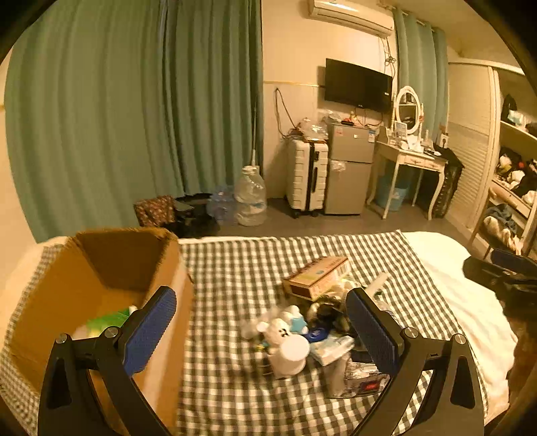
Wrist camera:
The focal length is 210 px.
(1) Ranked by vertical place in the image, with rank 1 nearest the top edge, which of the white bottle near (250, 193) or the white cartoon figurine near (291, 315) has the higher-numbered rank?
Solution: the white cartoon figurine
(2) Sweeping a ruler's edge bottom-to-top across the picture, which object does it meet first, the white cartoon figurine or the white bottle near (250, 193)?
Solution: the white cartoon figurine
(3) A tally swapped the sizes of the two items. Which item, the white bottle near (250, 193) or the white cup-like lid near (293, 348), did it record as the small one?
Solution: the white bottle
(4) Is it a mistake to think the white cup-like lid is larger in real life than the white bottle near (250, 193)?
Solution: yes
